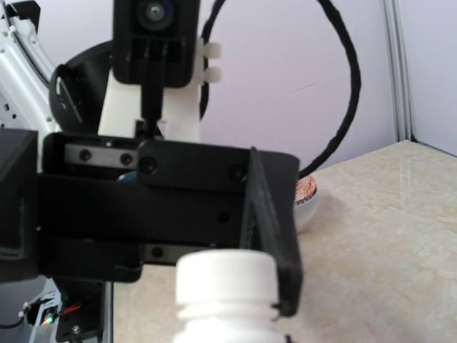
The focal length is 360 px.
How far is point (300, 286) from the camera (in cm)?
9.7
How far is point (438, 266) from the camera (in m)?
0.425
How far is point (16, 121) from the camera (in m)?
0.384
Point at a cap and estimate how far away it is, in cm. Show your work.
Position in the image: (225, 274)
Edge pixels: (176, 277), (276, 276)
Size in the image = √((276 − 176)² + (277 − 276)²) = 100 px
Physical size ≈ 2.4 cm
Distance from the camera = focal length × physical size ÷ size in the image = 360 × 2.4 ÷ 100 = 8.6 cm
